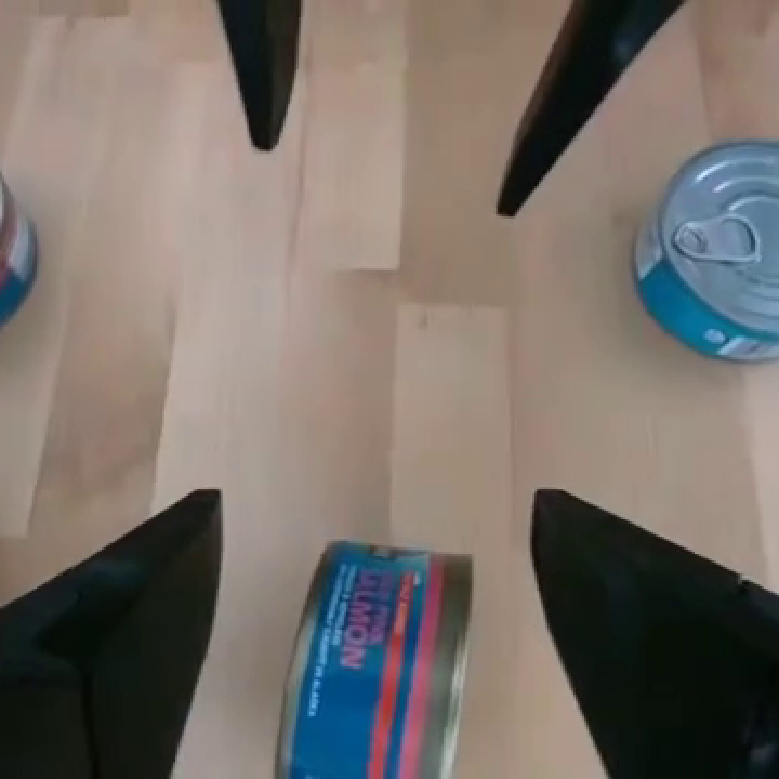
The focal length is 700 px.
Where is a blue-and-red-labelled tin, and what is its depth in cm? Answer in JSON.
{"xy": [373, 691], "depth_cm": 18.2}
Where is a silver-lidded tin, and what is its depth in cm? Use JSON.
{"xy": [762, 245], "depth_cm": 26.8}
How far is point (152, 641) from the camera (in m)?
0.067
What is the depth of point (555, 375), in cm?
28.6
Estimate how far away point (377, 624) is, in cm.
19.0
